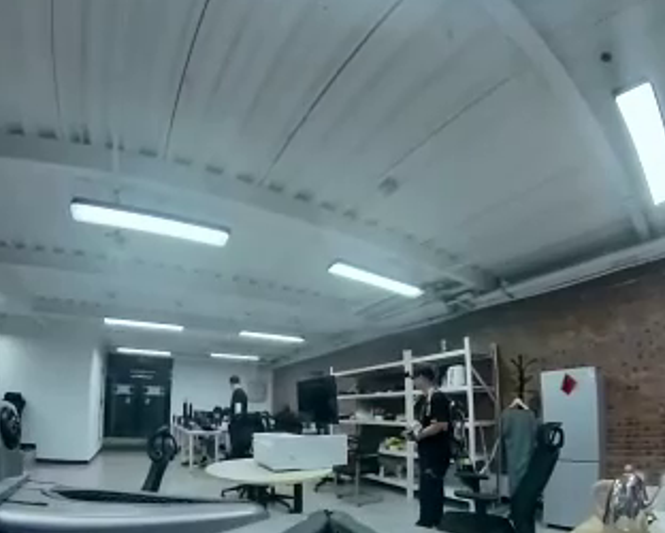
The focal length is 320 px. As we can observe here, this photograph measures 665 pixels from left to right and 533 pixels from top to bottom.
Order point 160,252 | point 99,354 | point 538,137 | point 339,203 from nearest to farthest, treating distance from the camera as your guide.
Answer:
point 538,137
point 339,203
point 160,252
point 99,354

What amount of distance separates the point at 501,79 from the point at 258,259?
2.804 meters

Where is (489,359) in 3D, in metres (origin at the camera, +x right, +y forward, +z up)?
(1.953, 3.624, -1.070)

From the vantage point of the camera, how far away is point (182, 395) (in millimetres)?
5388

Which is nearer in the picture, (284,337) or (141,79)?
(141,79)

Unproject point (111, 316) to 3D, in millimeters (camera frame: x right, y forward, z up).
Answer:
(-3457, 4455, -622)

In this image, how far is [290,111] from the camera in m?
1.901

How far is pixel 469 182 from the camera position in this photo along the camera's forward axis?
2.435m

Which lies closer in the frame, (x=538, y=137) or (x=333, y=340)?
(x=538, y=137)

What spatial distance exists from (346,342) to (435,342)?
193.3 cm

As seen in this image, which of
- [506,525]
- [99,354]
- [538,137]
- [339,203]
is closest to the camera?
[506,525]

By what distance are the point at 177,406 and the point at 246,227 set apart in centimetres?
422.0

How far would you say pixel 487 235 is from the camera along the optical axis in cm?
314.1

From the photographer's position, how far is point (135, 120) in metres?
1.809

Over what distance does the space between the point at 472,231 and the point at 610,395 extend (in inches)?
84.81

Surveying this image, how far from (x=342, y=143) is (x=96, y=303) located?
4.701 metres

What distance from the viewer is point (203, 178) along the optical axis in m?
2.265

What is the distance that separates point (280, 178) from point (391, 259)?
65.61 inches

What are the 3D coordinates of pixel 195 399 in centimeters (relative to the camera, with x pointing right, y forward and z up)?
(-265.9, 546.2, -242.9)

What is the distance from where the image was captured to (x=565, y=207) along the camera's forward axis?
101.69 inches

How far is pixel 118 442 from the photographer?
5.325m

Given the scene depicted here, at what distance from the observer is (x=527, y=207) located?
2.662 meters
